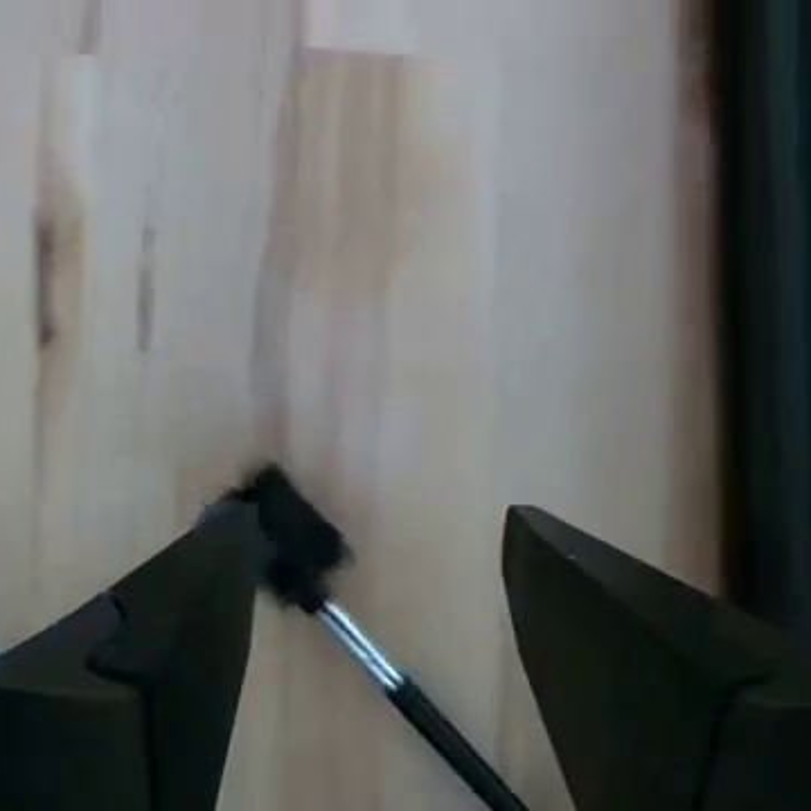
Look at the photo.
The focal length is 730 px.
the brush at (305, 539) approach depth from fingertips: 3 centimeters.
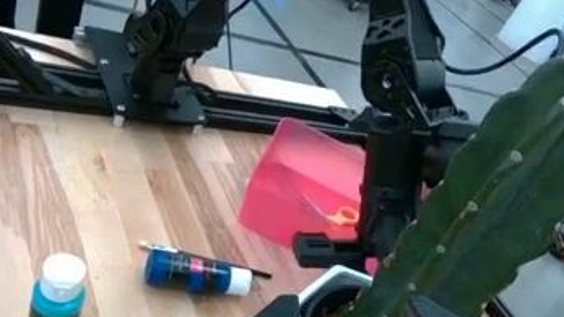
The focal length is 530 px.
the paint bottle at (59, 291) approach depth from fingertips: 22 centimeters.
